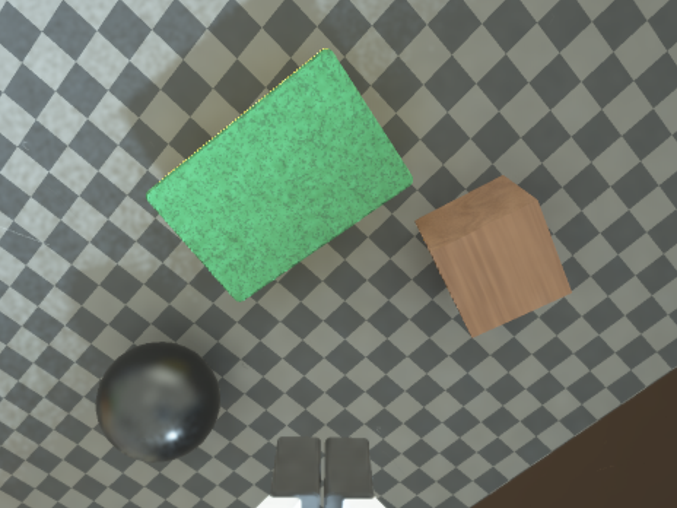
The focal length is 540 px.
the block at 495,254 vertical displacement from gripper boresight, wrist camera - 1 cm up
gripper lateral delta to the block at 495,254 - 8 cm right
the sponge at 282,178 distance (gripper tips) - 15 cm
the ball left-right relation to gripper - left
